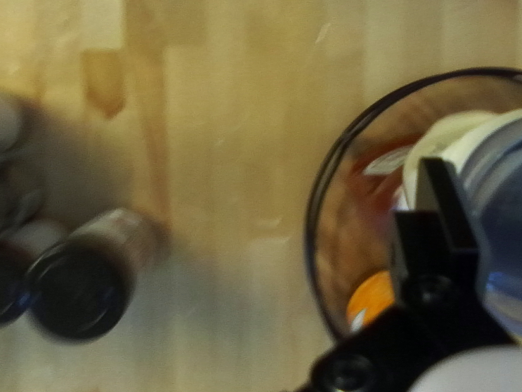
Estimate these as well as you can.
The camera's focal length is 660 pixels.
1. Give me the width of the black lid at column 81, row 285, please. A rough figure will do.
Roughly 5 cm
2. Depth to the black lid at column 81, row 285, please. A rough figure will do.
Roughly 35 cm
